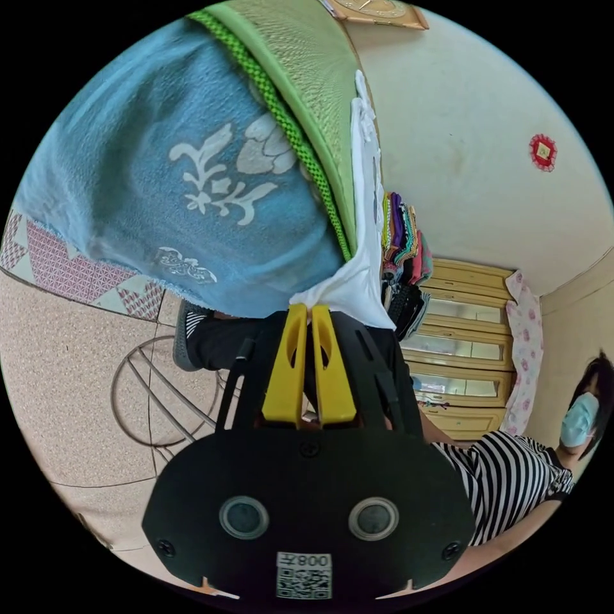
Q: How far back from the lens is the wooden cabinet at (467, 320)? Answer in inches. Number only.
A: 55.4
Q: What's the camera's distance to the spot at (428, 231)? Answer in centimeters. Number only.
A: 135.0
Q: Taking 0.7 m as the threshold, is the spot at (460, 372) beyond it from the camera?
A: Yes
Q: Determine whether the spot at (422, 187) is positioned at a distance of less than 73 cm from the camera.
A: No
